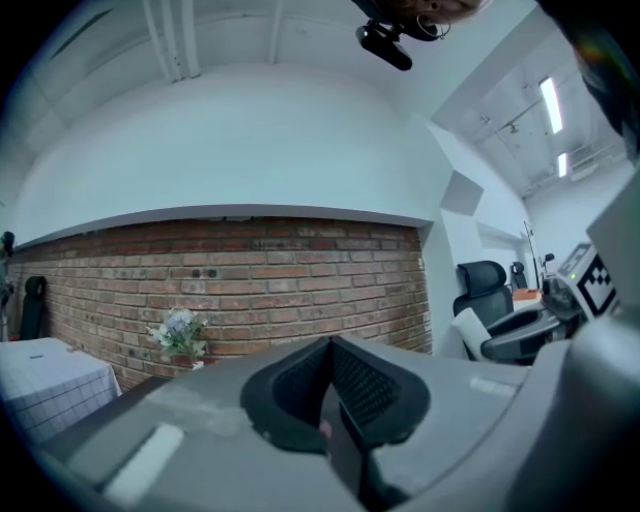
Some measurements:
> Say the depth of point x=419, y=277. Give it in cm. Tell me briefly.
Roughly 75.8 cm from the viewpoint.
> What's nearer the camera in this picture, point x=314, y=180 or point x=361, y=262? Answer in a sentence.
Point x=314, y=180 sits closer.
> Find the distance between point x=250, y=324 and point x=230, y=133. Give it in cm. Tell me briefly.
Straight line: 78.3 cm.
> Point x=314, y=180 and point x=248, y=166: distance in cm? Answer in a sentence.
That's roughly 25.5 cm.
> I want to know how far point x=230, y=133 is from the camera. Give it in cm. Tell me briefly.
About 51.3 cm.
> Between point x=318, y=313 and point x=361, y=262, how far is it in cm? Tell me briefly.
About 29.6 cm.
